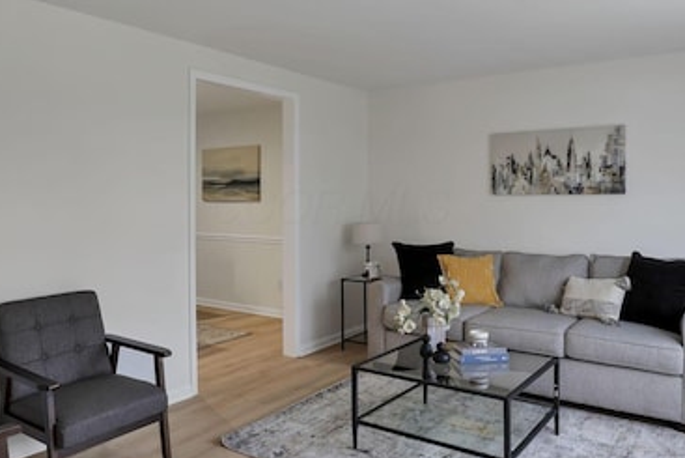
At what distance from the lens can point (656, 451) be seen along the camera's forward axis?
311 cm

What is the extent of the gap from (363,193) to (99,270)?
2.88m

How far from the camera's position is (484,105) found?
16.3 feet

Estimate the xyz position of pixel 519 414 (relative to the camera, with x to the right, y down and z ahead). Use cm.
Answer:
(95, 99, 319)

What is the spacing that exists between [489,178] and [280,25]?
2.39 meters

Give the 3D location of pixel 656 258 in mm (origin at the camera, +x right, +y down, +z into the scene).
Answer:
(2220, 205, 4160)

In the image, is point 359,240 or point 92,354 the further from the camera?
point 359,240

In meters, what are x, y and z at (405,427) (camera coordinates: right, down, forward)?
(0.32, 1.00, 2.98)

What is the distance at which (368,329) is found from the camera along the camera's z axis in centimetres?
456

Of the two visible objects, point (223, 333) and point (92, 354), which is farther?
point (223, 333)

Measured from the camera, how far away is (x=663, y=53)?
13.7ft

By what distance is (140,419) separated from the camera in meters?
2.74

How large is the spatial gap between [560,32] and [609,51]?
0.70 m

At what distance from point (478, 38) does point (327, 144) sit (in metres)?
1.79

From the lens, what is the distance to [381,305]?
14.6 ft

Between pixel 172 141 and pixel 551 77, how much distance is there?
3.01 metres

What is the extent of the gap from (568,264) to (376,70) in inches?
83.4

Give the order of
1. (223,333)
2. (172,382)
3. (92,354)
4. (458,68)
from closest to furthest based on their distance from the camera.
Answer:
(92,354) → (172,382) → (458,68) → (223,333)

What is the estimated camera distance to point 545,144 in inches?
185

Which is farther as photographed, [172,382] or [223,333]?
[223,333]

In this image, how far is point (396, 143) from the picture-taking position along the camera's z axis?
549 centimetres

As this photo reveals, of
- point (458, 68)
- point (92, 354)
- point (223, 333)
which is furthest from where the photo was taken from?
point (223, 333)

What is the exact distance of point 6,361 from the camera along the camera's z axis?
2.65 m
